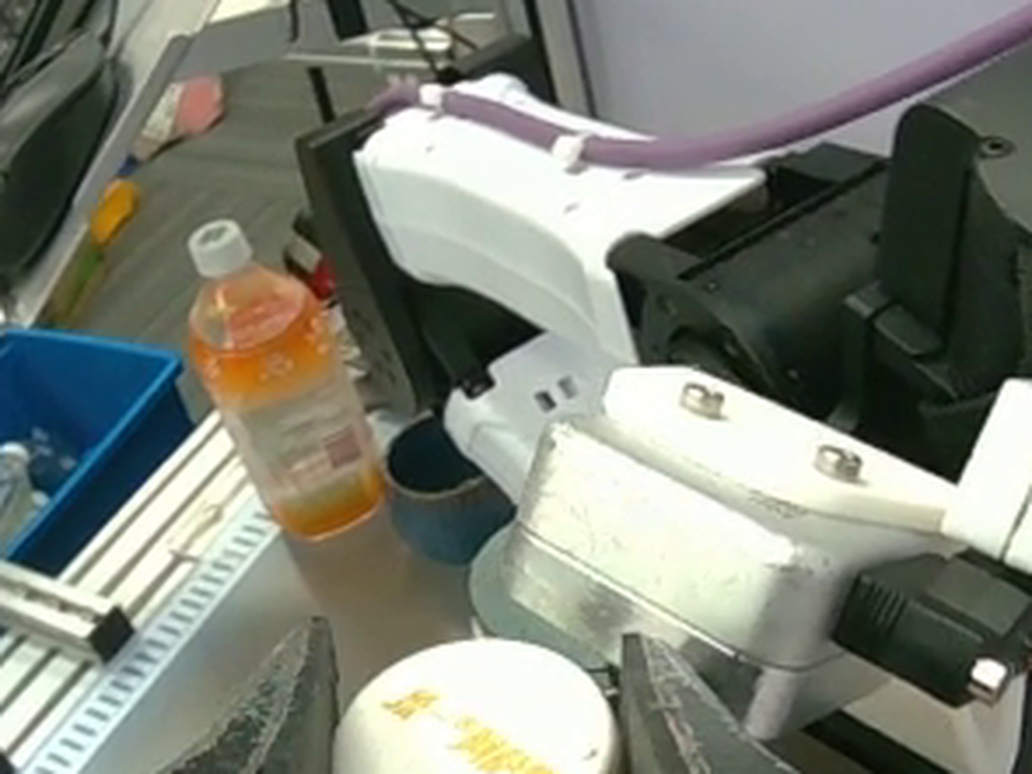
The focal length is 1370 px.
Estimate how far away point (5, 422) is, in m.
1.777
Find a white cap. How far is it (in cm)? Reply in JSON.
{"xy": [477, 758], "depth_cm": 13.6}
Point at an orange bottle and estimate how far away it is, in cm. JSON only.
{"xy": [267, 351], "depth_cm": 76.3}
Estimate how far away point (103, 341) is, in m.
1.659
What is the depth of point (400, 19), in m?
0.706
